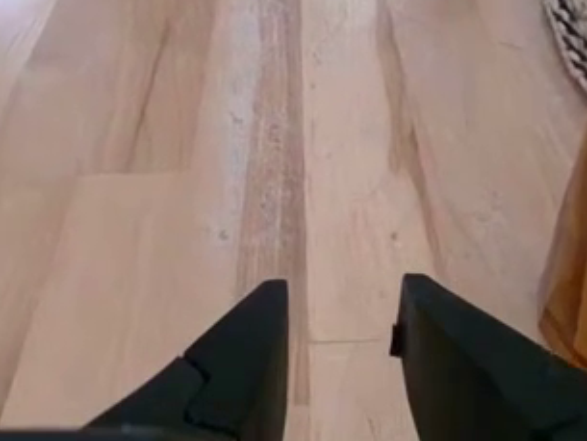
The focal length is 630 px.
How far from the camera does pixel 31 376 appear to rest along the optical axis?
0.196 meters

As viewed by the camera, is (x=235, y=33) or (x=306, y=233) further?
(x=235, y=33)

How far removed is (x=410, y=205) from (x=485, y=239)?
3.0 centimetres

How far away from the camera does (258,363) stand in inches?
2.87

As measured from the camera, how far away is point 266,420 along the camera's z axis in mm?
75

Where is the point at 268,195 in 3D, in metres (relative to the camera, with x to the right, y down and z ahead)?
(-0.010, -0.010, 0.244)

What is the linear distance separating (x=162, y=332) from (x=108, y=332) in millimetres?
18

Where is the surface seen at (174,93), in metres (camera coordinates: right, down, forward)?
(-0.056, -0.060, 0.287)

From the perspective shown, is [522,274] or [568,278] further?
[522,274]

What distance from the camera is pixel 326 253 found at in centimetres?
22.5

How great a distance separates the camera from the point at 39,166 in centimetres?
25.8

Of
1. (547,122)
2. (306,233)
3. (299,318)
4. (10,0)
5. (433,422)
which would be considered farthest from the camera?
(10,0)

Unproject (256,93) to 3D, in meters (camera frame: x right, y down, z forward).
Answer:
(-0.017, -0.059, 0.285)

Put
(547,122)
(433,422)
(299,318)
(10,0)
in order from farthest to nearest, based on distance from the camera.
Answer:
(10,0), (547,122), (299,318), (433,422)

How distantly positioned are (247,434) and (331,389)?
0.435 ft

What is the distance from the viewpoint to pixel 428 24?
0.318 meters

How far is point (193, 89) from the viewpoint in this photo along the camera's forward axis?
28.9cm

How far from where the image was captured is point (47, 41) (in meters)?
0.320

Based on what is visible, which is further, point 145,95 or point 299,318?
point 145,95

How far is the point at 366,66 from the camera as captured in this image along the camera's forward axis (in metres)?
0.296

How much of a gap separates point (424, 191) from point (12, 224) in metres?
0.160

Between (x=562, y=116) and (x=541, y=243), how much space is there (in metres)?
0.075

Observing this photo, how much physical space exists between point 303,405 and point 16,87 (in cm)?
21.1
